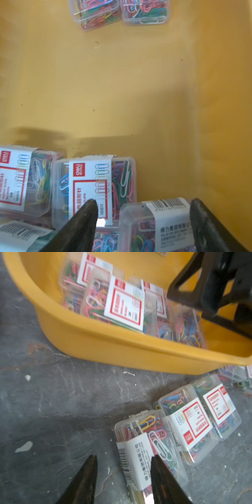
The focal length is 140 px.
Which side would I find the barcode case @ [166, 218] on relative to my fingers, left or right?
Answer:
right
